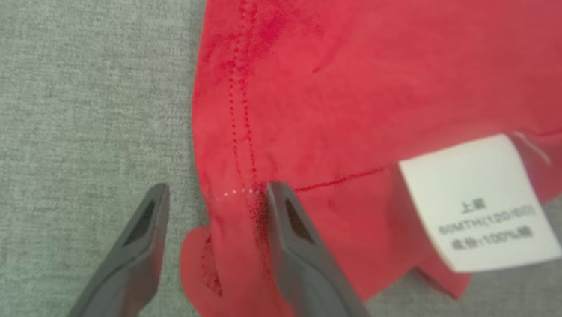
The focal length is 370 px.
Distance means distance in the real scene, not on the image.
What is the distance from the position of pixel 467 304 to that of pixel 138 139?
0.127 m

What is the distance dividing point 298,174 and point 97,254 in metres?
0.070

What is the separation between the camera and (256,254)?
0.112 metres

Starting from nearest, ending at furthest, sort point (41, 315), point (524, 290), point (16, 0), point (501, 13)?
point (41, 315)
point (16, 0)
point (524, 290)
point (501, 13)

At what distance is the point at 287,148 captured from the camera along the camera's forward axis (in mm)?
127

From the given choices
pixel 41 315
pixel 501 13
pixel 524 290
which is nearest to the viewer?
pixel 41 315

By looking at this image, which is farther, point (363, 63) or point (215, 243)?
point (363, 63)

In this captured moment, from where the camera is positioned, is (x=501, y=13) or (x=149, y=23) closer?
(x=149, y=23)

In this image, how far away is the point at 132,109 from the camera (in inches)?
4.63

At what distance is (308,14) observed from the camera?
0.145m

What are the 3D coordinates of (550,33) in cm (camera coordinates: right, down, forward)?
(10.7, -5.0, 16.4)

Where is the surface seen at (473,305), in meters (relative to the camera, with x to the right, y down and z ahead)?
(0.066, 0.051, 0.134)

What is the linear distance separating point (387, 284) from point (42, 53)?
0.462ft

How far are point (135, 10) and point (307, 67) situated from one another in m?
0.068

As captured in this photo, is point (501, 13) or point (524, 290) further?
point (501, 13)

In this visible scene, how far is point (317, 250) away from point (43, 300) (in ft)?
0.267

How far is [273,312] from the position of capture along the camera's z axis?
0.360ft

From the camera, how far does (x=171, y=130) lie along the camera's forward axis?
0.392 ft

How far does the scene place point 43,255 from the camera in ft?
0.314

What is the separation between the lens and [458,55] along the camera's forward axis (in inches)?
6.10

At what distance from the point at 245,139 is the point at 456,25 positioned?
0.101 m

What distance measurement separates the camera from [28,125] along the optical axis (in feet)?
0.345

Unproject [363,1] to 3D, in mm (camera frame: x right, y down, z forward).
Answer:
(32, -63, 155)
